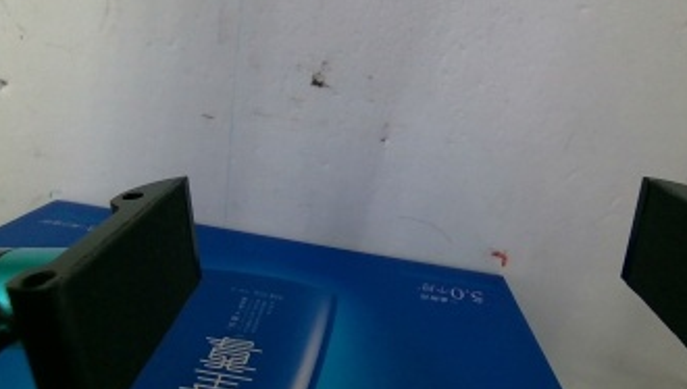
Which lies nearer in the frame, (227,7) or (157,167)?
(227,7)

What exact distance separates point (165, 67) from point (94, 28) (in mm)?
36

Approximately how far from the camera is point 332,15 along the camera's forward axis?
209mm

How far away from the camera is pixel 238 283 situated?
0.20 m

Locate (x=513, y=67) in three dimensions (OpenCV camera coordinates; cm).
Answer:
(8.2, -6.2, 21.3)

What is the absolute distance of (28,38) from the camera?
0.22 m

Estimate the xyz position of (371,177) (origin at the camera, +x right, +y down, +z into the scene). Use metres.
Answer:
(0.015, -0.009, 0.234)

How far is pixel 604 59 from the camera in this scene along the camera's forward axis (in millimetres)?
209

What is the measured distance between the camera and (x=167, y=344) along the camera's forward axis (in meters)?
0.16

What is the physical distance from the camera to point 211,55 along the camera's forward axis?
218mm

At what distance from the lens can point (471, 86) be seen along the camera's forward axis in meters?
0.22

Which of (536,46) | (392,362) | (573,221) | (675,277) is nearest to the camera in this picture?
(675,277)

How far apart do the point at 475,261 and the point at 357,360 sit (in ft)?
0.36

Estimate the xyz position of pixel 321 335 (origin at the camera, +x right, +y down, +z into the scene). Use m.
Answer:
(-0.008, 0.054, 0.174)

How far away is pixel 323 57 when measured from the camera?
216 mm

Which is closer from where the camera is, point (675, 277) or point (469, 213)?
point (675, 277)

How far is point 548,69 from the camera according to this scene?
0.21 m

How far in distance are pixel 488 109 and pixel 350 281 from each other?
108 mm

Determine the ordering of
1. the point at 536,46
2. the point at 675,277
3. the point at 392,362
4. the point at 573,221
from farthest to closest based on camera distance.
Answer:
the point at 573,221
the point at 536,46
the point at 392,362
the point at 675,277

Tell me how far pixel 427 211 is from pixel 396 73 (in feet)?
0.24

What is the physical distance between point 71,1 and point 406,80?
160 millimetres

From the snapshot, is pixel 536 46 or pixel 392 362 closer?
pixel 392 362

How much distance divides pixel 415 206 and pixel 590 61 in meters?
0.11
